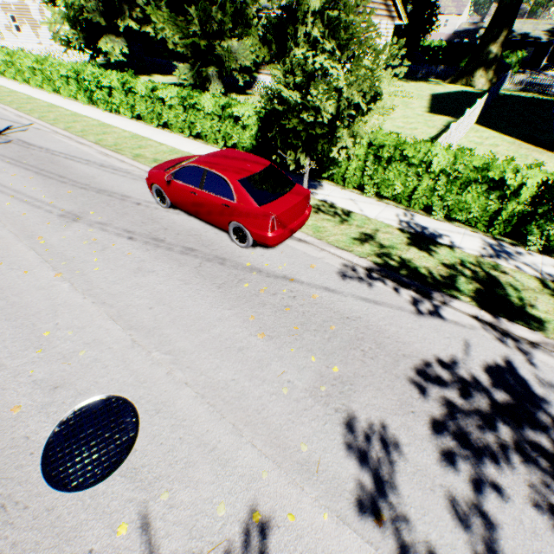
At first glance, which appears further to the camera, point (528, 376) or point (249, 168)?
point (249, 168)

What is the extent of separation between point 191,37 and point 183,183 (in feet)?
57.9

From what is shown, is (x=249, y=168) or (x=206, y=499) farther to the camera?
(x=249, y=168)

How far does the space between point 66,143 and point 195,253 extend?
33.0 ft

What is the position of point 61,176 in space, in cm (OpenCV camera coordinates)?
(-729, -342, 938)

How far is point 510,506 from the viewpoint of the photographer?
3.31m

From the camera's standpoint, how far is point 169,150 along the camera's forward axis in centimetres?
1130

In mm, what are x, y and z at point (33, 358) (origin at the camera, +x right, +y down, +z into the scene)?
(-3924, 1317, 4461)

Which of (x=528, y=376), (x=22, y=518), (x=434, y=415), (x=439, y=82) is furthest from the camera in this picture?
(x=439, y=82)

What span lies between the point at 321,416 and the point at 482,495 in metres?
2.07

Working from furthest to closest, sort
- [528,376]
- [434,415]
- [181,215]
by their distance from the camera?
[181,215], [528,376], [434,415]

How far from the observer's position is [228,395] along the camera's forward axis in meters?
4.16

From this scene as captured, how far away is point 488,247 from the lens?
23.4 ft

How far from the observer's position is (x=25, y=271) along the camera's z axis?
592 cm

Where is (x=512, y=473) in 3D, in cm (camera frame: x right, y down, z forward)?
(302, 253, 356)

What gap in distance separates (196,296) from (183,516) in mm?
3429

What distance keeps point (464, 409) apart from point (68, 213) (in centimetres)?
1001

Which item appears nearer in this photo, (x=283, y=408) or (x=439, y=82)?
(x=283, y=408)

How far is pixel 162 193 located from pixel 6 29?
44.2 meters

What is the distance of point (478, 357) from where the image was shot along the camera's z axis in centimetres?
483

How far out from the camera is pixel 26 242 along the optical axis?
665cm

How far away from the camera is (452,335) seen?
5.16m

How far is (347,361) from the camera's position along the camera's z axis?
4664 millimetres
